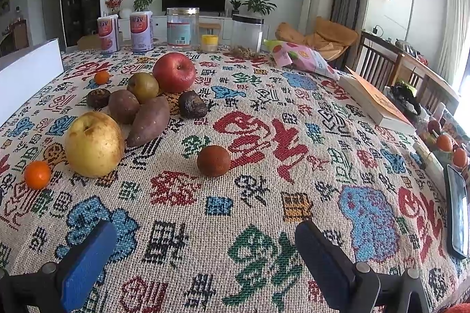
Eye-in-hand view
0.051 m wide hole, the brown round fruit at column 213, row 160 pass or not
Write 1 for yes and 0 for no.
1

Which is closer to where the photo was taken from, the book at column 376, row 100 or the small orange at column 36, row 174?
small orange

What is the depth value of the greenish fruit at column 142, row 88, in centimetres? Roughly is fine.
28

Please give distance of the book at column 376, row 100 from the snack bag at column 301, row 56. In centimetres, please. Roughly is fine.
22

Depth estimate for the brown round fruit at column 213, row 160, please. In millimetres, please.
191

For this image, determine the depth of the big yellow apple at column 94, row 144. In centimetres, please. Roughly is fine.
17

